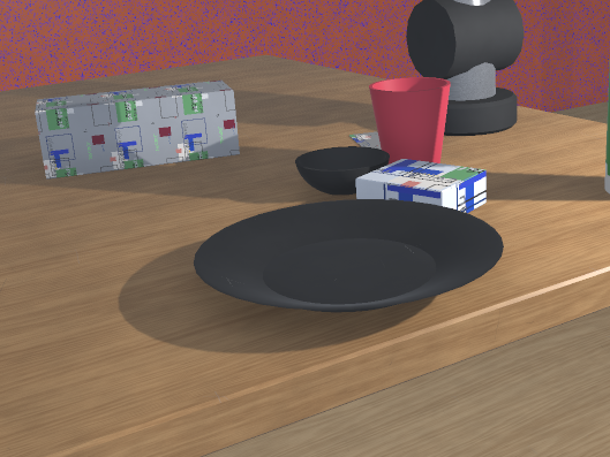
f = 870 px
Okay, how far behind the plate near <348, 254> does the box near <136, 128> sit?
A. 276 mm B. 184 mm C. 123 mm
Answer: A
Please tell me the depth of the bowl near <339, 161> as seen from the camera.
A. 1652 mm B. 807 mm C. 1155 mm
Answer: B
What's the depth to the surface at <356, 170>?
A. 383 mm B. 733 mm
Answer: B
